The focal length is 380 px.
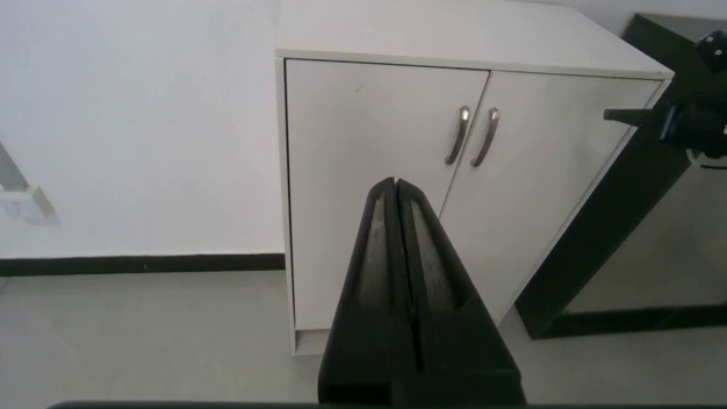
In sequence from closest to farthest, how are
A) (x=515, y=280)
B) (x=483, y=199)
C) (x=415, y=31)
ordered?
(x=415, y=31)
(x=483, y=199)
(x=515, y=280)

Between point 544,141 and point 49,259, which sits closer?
point 544,141

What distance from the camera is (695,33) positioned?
0.621m

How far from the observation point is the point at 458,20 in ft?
1.695

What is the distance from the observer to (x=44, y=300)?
36.44 inches

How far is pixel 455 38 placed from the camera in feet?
1.525

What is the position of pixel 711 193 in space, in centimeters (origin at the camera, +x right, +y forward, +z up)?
(61.5, 66.4, 1.9)

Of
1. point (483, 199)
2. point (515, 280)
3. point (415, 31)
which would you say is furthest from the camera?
point (515, 280)

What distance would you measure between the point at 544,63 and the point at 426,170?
19.1 centimetres

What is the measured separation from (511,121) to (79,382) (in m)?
1.003

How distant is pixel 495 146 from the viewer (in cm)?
52.0

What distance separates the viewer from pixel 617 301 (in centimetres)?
91.0

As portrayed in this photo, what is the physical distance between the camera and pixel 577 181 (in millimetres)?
594

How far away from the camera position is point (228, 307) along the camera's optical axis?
96.7 cm

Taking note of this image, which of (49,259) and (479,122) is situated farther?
(49,259)

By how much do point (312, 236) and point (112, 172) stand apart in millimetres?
508

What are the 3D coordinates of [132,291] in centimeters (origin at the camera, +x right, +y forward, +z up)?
(-59.1, 96.5, -22.2)

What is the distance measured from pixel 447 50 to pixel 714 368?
1210mm

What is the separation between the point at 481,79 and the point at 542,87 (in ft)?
0.279

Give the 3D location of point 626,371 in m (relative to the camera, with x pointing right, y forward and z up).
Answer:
(0.690, 0.981, -0.438)

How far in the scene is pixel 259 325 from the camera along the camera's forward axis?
0.945 metres

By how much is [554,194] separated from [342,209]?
0.344 meters
